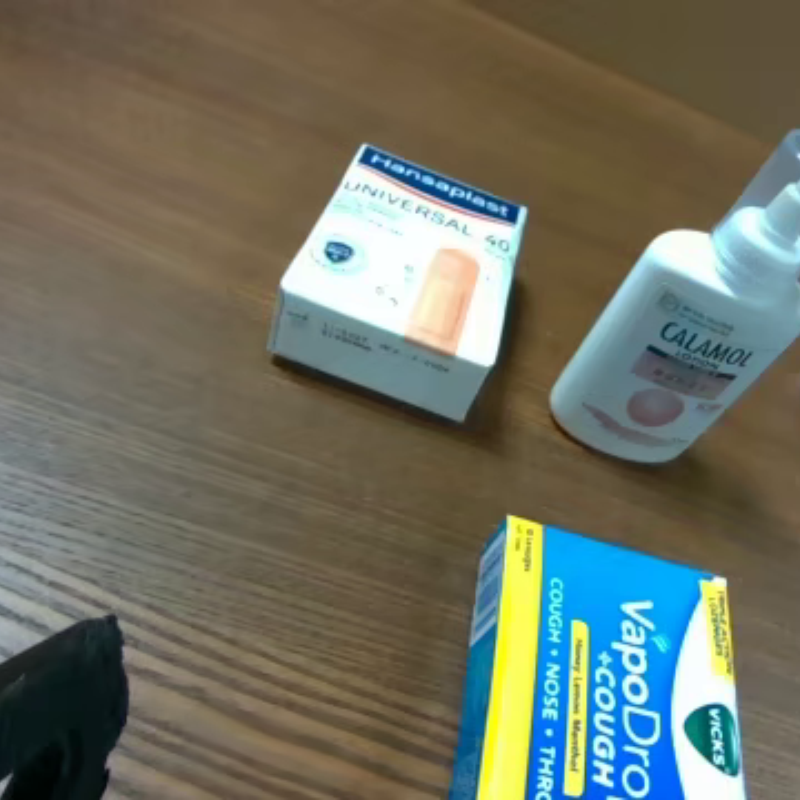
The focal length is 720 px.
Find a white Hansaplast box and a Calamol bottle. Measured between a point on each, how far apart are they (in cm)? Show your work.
White Hansaplast box: at (394, 290), depth ≈ 26.3 cm
Calamol bottle: at (705, 314), depth ≈ 23.9 cm
Offset across the image ≈ 10.6 cm
Depth offset = 26.3 − 23.9 = 2.4 cm
Straight-line distance = √(offset across the image² + depth offset²) = √(10.6² + 2.4²) = 10.9 cm
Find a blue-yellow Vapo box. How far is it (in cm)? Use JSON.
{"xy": [601, 690], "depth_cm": 20.2}
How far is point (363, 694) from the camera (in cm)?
21.0
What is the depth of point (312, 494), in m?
0.246
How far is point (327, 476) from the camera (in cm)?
25.2
